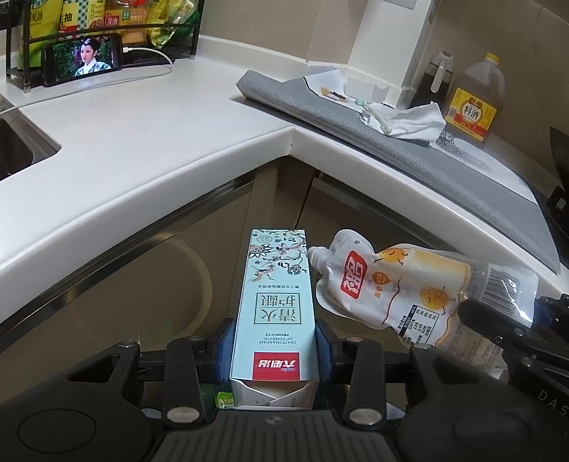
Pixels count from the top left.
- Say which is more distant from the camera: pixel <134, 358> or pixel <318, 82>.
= pixel <318, 82>
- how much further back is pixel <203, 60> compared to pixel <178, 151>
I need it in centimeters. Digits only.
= 37.4
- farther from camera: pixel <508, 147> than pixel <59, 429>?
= Yes.
